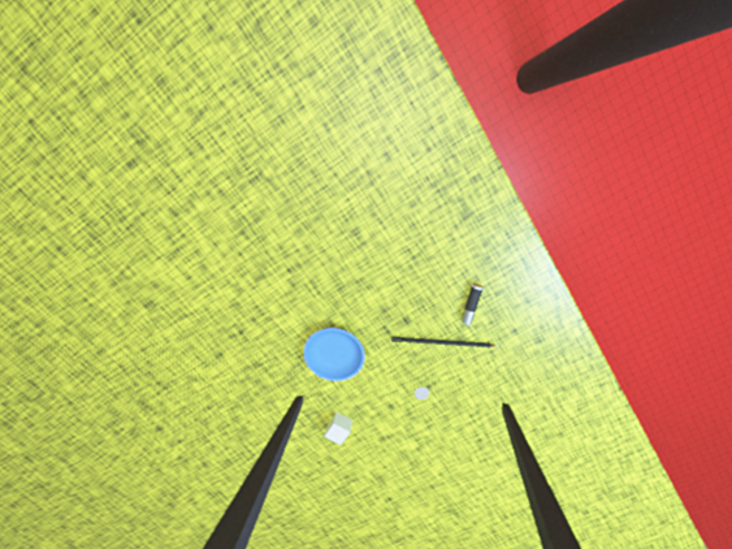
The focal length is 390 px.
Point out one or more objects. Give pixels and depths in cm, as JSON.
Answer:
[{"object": "bowl", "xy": [334, 354], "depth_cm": 50.9}, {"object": "block", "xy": [338, 428], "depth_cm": 52.2}, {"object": "battery", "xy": [472, 303], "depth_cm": 45.1}, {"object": "coin", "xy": [421, 393], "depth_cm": 51.6}, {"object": "pencil", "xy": [442, 342], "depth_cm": 48.1}]

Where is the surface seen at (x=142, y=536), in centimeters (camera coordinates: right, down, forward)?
(-35.5, 42.7, 67.3)

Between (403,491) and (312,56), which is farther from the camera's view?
(403,491)

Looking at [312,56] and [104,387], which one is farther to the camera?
[104,387]

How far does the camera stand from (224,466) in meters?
0.601

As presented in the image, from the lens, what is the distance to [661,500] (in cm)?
53.4

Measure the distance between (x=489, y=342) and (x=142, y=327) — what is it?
440 millimetres

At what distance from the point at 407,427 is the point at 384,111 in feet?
1.337

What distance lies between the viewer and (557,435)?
51.6cm

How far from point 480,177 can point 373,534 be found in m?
0.574

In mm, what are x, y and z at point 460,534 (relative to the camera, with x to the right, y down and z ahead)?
(158, 419, 600)

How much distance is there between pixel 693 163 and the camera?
1.138 m

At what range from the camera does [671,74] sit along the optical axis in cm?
107.2

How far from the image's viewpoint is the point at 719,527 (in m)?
1.615

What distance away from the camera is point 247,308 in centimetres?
50.6

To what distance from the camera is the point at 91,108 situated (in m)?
0.447

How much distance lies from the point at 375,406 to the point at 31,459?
1.703ft
